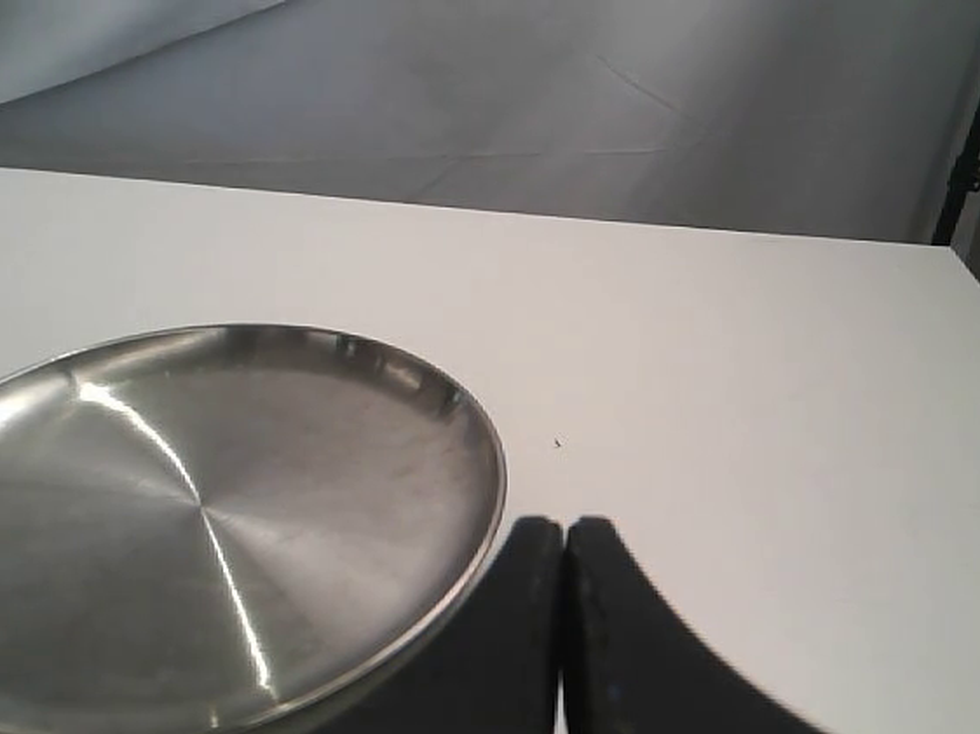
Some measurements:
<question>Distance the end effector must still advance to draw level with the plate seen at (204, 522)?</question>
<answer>Ignoring sideways offset, the plate seen at (204, 522) is ahead of the fingertips along the approach axis by 21.4 cm.</answer>
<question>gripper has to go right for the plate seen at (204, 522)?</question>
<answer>no</answer>
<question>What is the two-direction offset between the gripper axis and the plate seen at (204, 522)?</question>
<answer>The in-plane displacement from the gripper axis to the plate seen at (204, 522) amounts to 14.2 cm to the left and 10.4 cm down.</answer>
